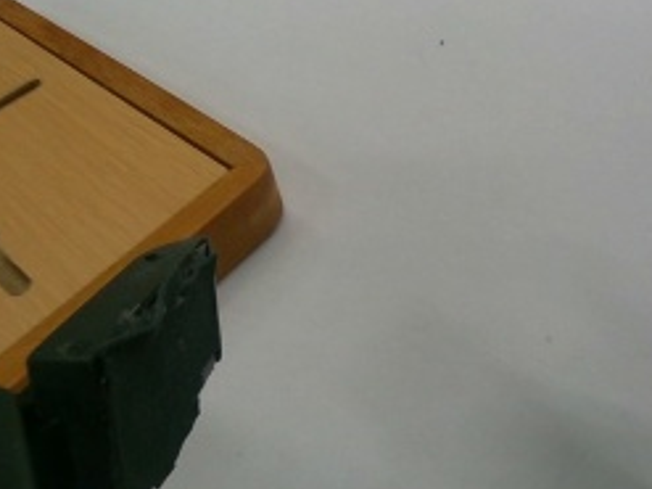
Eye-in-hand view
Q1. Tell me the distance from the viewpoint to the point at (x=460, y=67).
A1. Around 7.5in

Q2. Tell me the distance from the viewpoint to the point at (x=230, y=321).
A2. Around 5.8in

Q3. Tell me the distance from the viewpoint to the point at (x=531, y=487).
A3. Around 4.4in

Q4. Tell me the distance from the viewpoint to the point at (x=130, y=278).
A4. Around 3.3in

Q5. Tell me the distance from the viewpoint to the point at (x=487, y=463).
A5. Around 4.6in

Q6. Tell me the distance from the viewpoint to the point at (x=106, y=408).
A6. Around 2.6in

